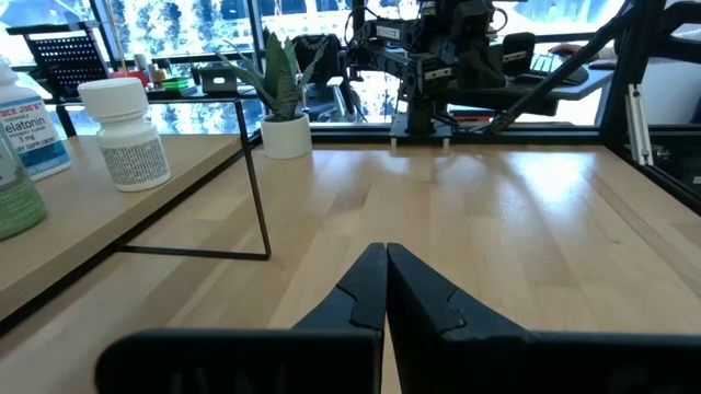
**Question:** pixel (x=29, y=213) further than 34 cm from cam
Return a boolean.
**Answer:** false

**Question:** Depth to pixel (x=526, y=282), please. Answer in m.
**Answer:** 0.344 m

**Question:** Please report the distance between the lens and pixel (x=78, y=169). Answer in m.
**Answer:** 0.299 m

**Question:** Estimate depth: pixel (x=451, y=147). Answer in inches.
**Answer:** 29.2 in

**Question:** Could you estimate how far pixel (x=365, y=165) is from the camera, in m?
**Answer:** 0.673 m

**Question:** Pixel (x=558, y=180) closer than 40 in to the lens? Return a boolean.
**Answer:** true

